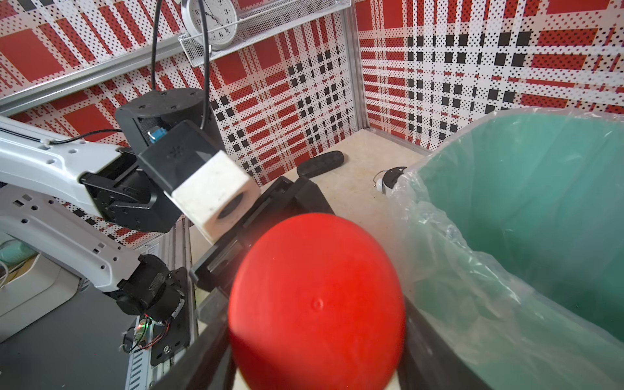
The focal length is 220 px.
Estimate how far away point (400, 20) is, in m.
0.57
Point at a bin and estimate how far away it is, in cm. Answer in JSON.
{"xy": [508, 207], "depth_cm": 30.8}
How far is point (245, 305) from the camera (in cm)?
7.2
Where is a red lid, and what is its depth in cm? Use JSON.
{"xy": [317, 309], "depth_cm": 7.1}
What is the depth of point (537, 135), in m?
0.25
